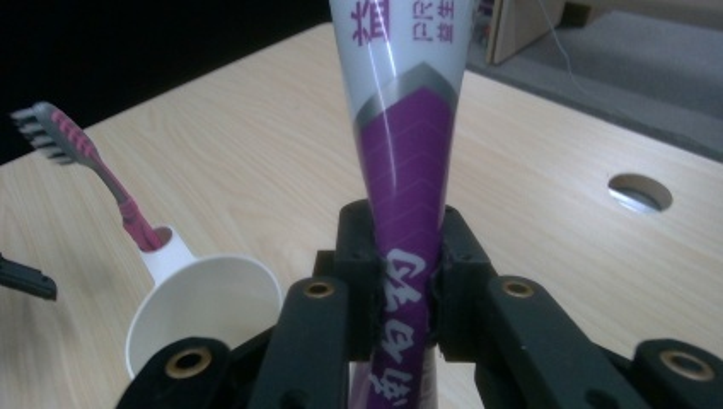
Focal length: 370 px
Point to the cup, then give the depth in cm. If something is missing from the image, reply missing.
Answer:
column 208, row 309, 22.1 centimetres
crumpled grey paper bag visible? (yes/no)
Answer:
No.
